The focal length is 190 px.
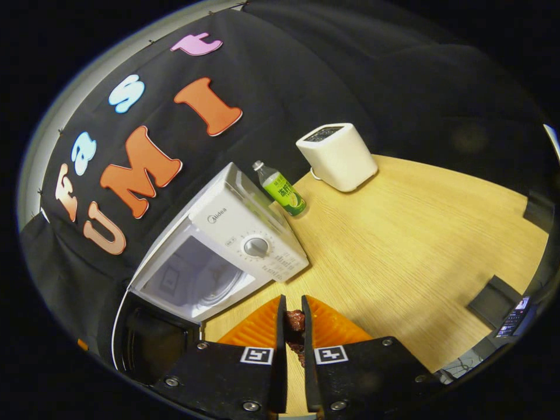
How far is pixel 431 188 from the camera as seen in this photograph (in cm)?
28.4

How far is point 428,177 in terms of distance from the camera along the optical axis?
30.7 centimetres

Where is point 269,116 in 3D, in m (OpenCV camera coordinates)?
(-0.045, -0.422, 0.655)

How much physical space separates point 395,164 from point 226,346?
0.530 meters

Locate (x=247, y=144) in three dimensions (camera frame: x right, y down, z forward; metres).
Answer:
(-0.130, -0.294, 0.687)

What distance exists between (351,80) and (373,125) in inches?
10.56

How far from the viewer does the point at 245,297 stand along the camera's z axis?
40.3 cm

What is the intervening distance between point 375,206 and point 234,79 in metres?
0.729

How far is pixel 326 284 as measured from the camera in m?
0.300

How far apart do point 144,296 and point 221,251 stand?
297 millimetres

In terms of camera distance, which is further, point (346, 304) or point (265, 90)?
point (265, 90)

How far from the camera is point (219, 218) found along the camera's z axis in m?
0.269

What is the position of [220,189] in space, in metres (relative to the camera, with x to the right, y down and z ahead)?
(-0.083, -0.032, 0.250)

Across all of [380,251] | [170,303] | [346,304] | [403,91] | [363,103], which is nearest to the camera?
[346,304]

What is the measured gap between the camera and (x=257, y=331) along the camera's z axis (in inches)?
3.18

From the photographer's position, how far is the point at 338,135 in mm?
376

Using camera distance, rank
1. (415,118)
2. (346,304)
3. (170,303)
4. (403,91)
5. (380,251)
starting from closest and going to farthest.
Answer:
(346,304) < (380,251) < (170,303) < (403,91) < (415,118)

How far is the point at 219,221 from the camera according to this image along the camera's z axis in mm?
271

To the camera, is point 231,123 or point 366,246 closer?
point 366,246

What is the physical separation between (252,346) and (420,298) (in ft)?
0.770

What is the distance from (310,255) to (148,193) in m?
0.706

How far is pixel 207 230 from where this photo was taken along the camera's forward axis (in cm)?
27.1

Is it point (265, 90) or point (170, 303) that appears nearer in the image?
point (170, 303)
